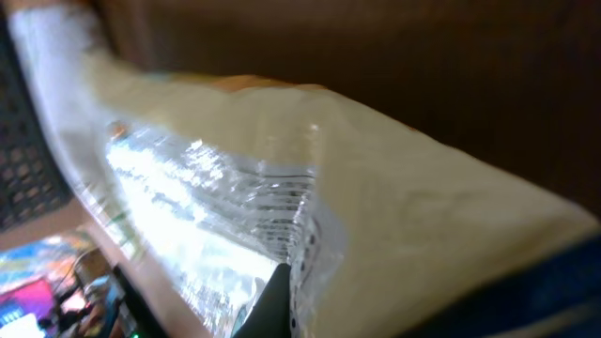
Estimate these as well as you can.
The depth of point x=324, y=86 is 10 cm.
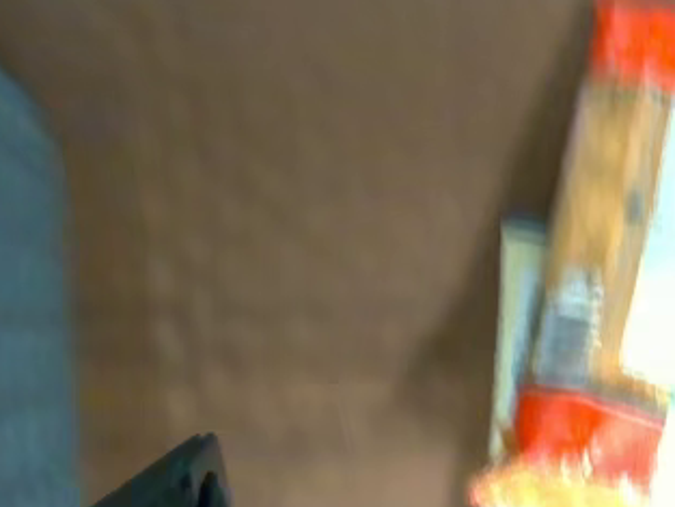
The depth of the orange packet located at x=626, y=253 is 37 cm.
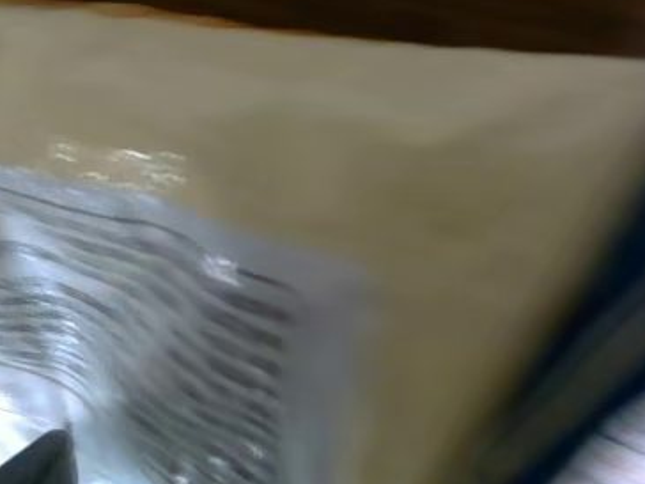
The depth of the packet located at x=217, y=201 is 8 cm.
